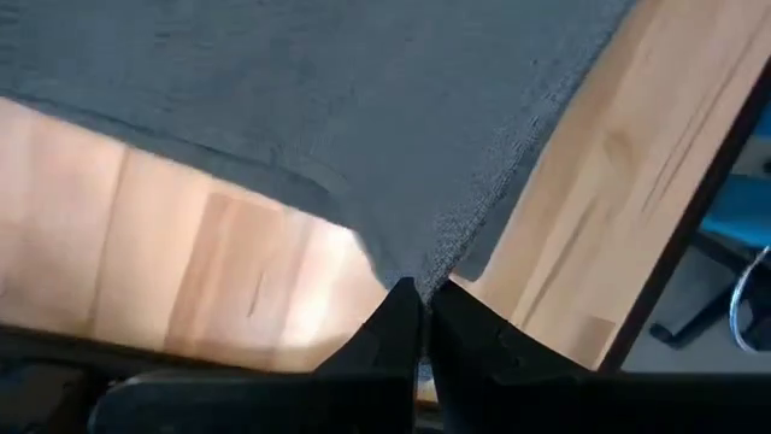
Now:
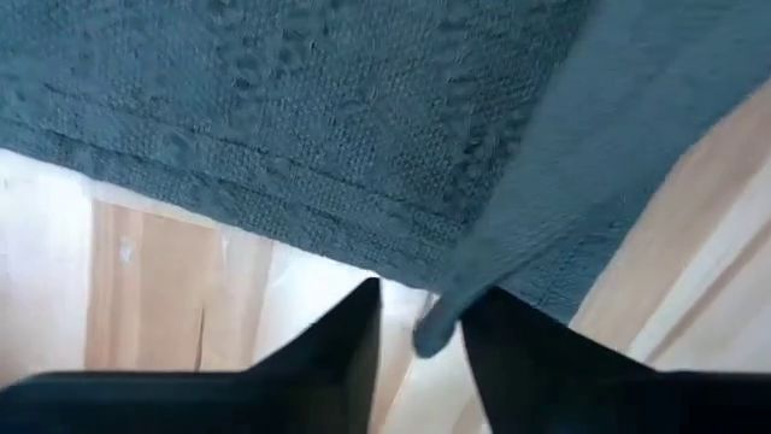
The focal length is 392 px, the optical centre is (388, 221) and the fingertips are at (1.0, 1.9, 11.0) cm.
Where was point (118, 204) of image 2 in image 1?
[224, 195]
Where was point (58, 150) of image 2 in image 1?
[199, 157]
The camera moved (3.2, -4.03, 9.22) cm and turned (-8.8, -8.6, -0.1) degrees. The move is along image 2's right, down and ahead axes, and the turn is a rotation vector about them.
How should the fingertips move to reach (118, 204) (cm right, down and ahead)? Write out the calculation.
In image 1: (224, 195)
Lens distortion: small
Without the rotation = (224, 195) rotated by (8.8, 8.6, 0.1) degrees = (287, 136)
Disparity in x = 287 - 118 = 169 px
Pixels from centre = 287 - 388 = -101 px
Depth = (focal length × move right - pixels from centre × move ahead) / disparity = (392 × 3.2 - (-101) × 9.22) / 169 = (1254.4 - (-931.22)) / 169 = 2185.62 / 169 = 12.9 cm
Right of the camera = (x - centre x) × depth / focal length = (118 - 388) × 12.9 / 392 = -8.9 cm
Down from the camera = (y - centre y) × depth / focal length = (204 - 221) × 12.9 / 392 = -0.6 cm
From the fingertips = (right, down, depth) - fingertips = (-8.9, -0.6, 12.9) - (1.0, 1.9, 11.0) = (-9.9, -2.5, 1.9) cm
Would the fingertips close on that exact spot? no
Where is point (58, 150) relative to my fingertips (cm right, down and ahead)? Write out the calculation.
In image 1: (199, 157)
Lens distortion: small
Without the rotation = (199, 157) rotated by (8.8, 8.6, 0.1) degrees = (262, 98)
Disparity in x = 262 - 58 = 204 px
Pixels from centre = 262 - 388 = -126 px
Depth = (focal length × move right - pixels from centre × move ahead) / disparity = (392 × 3.2 - (-126) × 9.22) / 204 = (1254.4 - (-1161.72)) / 204 = 2416.12 / 204 = 11.8 cm
Right of the camera ≈ -10.1 cm
Down from the camera ≈ -2.2 cm
From the fingertips = (right, down, depth) - fingertips = (-10.1, -2.2, 11.8) - (1.0, 1.9, 11.0) = (-11.1, -4.1, 0.8) cm
Would the fingertips close on that exact spot? no
